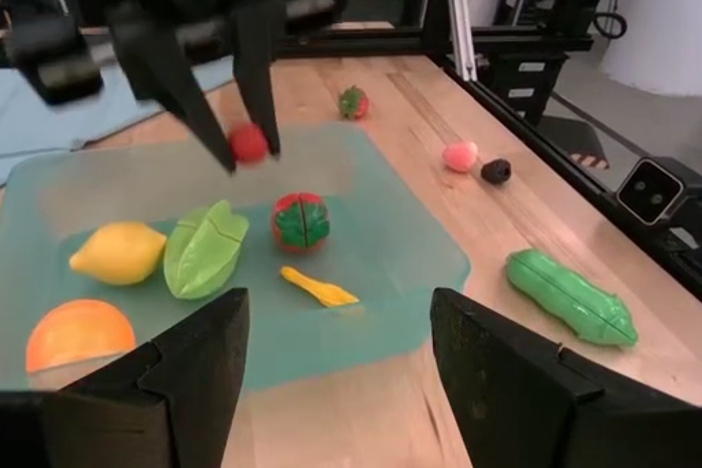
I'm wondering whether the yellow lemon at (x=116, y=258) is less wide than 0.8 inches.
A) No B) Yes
A) No
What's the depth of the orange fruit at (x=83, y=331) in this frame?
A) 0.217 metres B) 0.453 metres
A) 0.217 metres
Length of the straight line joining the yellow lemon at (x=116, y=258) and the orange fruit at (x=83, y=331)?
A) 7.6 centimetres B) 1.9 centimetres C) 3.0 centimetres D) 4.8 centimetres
A) 7.6 centimetres
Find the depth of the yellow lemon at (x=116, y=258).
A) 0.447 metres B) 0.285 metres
B) 0.285 metres
